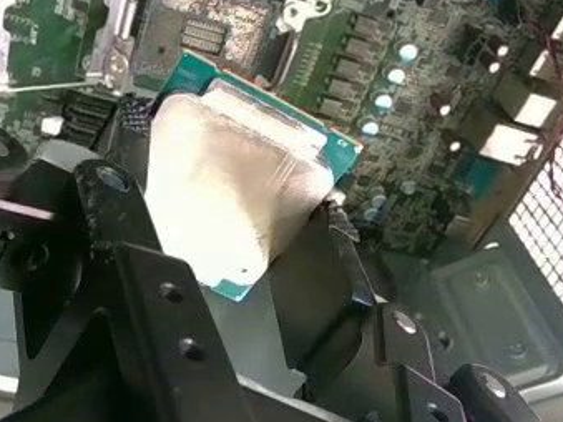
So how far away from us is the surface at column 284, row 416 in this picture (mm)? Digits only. 87
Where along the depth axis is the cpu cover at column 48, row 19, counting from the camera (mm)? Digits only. 292
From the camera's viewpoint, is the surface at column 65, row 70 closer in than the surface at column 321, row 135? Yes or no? No
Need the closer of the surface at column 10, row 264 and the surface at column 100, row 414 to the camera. surface at column 100, row 414
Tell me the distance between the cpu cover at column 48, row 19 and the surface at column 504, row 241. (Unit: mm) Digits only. 240
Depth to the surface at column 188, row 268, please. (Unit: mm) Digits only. 94
